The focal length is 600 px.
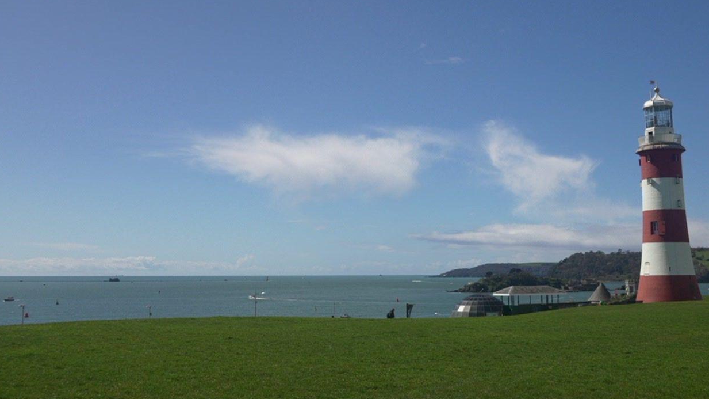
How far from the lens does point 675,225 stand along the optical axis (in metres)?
40.2

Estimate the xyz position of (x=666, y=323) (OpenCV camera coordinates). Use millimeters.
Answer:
(14719, 5856, 27677)

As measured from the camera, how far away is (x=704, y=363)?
18.1m

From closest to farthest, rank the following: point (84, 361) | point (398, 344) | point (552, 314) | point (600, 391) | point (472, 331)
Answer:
point (600, 391), point (84, 361), point (398, 344), point (472, 331), point (552, 314)

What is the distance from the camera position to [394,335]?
1020 inches

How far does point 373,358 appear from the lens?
66.5 ft

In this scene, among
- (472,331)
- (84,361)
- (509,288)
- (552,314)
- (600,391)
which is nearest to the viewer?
(600,391)

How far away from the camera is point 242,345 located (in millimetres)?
22901

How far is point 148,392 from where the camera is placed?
15.8 metres

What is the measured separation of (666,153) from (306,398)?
34871 millimetres

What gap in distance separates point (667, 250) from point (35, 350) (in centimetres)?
3766

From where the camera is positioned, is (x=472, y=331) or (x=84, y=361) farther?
(x=472, y=331)

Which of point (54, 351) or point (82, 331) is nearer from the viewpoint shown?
point (54, 351)

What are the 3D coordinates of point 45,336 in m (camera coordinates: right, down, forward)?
(-11.53, 5.10, 23.97)

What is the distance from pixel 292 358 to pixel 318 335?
17.2 feet

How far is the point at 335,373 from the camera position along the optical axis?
1811 cm

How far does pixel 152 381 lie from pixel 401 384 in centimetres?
669

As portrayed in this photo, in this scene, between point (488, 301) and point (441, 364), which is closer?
point (441, 364)

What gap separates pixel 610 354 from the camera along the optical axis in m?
20.2

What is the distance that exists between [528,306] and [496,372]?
39.2 meters

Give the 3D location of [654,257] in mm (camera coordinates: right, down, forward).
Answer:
(21138, 4083, 41171)

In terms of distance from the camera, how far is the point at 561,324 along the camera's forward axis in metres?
30.0

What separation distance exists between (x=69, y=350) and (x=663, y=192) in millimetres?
36953
